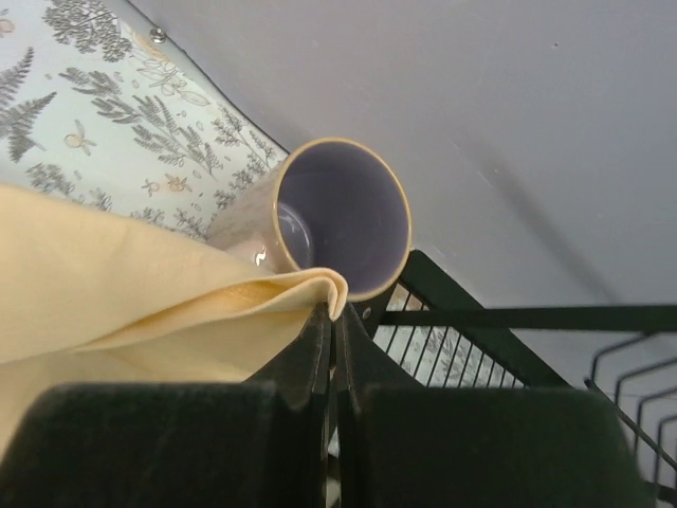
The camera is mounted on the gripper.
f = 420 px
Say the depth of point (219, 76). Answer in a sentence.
The distance from the camera to point (219, 76) comes out to 31.4 cm.

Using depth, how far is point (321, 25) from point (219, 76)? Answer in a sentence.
From point (321, 25) to point (219, 76) it is 10.1 cm.

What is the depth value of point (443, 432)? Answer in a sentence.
The depth of point (443, 432) is 3.1 cm.

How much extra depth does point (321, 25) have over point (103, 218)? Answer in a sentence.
Relative to the camera, point (321, 25) is deeper than point (103, 218) by 6.2 cm.

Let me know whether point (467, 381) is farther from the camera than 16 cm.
yes

